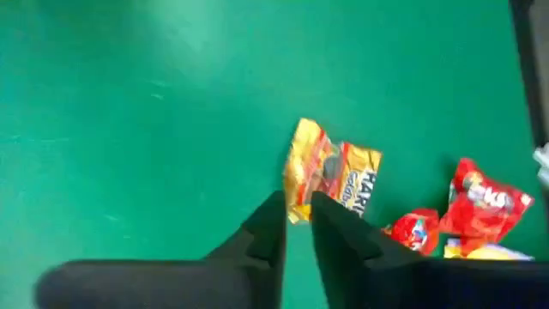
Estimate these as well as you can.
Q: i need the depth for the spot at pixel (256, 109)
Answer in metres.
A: 0.191
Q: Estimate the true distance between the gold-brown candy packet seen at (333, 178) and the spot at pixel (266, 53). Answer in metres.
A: 0.097
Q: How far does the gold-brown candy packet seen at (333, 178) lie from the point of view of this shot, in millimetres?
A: 196
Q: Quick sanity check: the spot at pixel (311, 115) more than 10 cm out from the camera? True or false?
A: True.
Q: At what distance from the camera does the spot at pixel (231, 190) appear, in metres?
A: 0.197
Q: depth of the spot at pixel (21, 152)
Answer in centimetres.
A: 16.9
